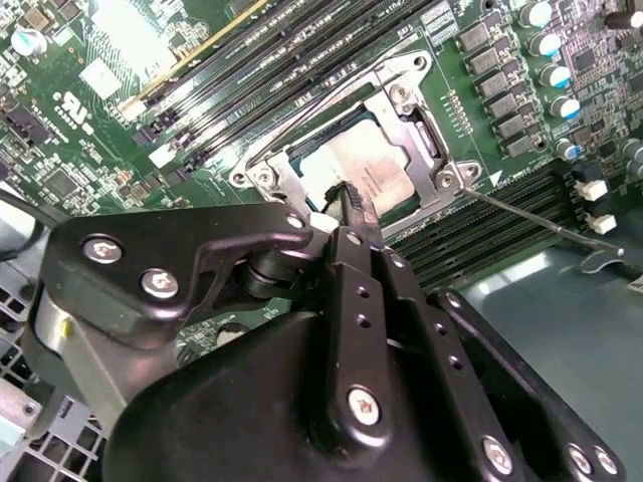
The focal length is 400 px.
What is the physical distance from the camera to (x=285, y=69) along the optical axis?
16.3 centimetres

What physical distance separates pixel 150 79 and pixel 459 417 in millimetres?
169

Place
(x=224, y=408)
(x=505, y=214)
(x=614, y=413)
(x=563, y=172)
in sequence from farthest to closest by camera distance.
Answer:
(x=505, y=214) → (x=563, y=172) → (x=614, y=413) → (x=224, y=408)

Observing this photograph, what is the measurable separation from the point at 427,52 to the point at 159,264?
13.8 cm

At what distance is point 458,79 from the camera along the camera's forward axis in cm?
16.7

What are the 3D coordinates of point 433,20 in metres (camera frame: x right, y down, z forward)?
(0.045, -0.086, 0.156)

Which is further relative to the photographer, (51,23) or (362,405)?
(51,23)

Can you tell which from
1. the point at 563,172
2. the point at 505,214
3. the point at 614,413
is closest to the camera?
the point at 614,413

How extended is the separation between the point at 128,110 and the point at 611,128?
20.8 cm

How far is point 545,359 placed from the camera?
17.2 centimetres

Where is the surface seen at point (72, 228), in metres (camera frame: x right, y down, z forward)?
(-0.046, -0.002, 0.073)

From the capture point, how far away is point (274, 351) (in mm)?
76

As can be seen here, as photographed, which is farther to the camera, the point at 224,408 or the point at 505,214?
the point at 505,214

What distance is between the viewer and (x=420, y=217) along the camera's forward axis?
200 mm

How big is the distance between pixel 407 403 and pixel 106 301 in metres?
0.059

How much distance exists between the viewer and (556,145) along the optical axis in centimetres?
18.2

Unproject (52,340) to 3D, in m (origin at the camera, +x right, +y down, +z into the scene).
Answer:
(-0.052, 0.020, 0.076)

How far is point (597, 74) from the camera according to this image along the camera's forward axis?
167 millimetres

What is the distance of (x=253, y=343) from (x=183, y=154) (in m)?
0.122

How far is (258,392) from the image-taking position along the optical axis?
2.65 inches

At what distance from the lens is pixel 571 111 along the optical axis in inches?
6.54

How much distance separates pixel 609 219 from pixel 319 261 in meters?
0.149
